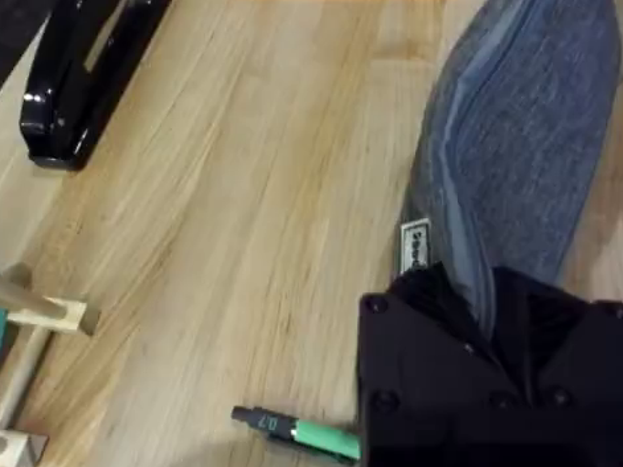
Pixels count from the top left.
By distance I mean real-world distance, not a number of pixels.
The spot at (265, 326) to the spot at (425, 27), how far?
roughly 24.3 cm
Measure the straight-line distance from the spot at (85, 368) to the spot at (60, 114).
roughly 15.8 cm
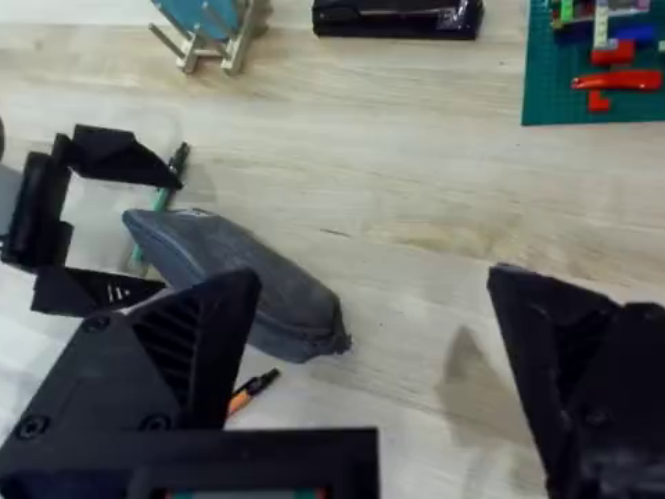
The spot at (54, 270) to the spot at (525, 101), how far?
roughly 44.2 cm
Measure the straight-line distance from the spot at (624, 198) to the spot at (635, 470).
roughly 36.3 cm
